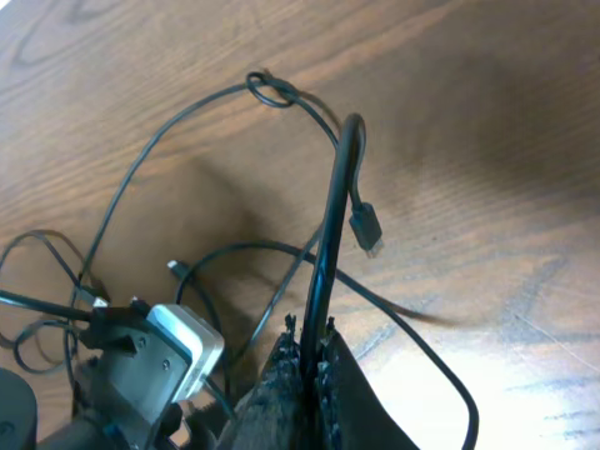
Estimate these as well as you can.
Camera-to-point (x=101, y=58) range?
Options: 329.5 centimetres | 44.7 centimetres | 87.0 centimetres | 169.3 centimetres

44.7 centimetres

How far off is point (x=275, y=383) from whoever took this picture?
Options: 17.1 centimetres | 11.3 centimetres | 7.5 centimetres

7.5 centimetres

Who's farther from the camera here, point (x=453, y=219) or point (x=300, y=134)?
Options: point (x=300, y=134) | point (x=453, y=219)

point (x=300, y=134)

